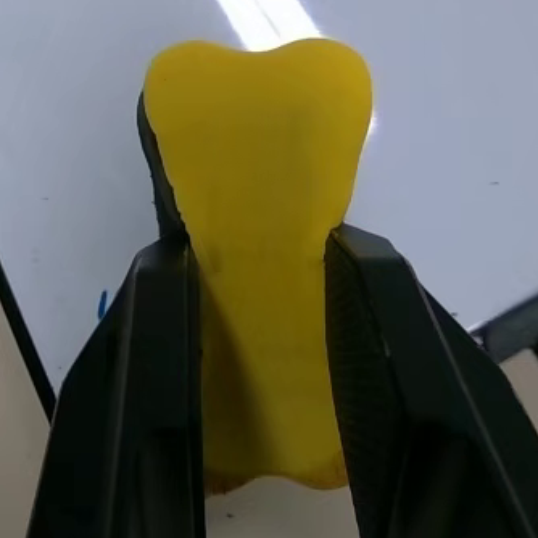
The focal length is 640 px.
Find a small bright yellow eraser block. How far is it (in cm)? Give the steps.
Pixel: (261, 131)
Edge pixels: (257, 53), (268, 474)
Apparent size = sqrt((268 - 257)^2 + (474 - 53)^2) = 421 px
True size ≈ 6.3 cm
Distance from the camera = focal length * true size / apparent size = 640 * 6.3 / 421 = 9.6 cm
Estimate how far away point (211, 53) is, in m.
0.10
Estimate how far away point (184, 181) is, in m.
0.10
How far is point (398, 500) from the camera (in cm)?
6.7
